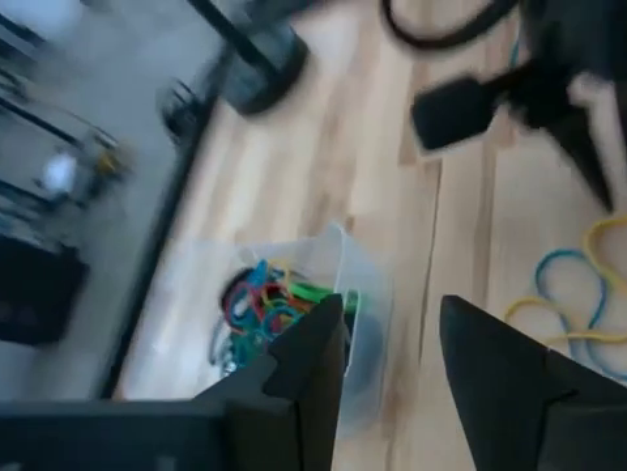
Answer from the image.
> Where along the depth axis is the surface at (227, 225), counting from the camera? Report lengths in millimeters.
About 491 mm.
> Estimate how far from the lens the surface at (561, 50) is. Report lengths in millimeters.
183 mm or so.
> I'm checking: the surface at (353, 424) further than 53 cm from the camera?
No.
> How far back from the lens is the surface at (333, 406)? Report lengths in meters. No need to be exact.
It's about 0.08 m away.
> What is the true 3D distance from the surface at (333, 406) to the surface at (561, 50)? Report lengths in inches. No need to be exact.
I get 7 in.
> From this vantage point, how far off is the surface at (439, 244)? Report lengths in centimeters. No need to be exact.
31 cm from the camera.
